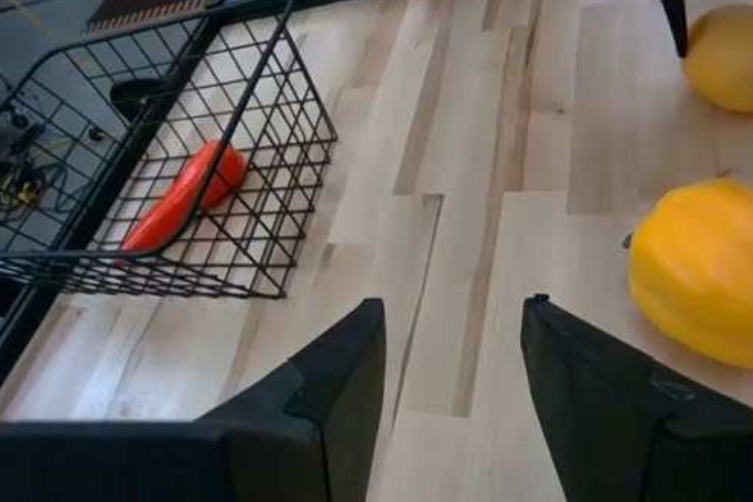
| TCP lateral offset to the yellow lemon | Right by 0.189m. |
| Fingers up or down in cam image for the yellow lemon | Up. |
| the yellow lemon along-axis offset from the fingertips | 0.212m. |
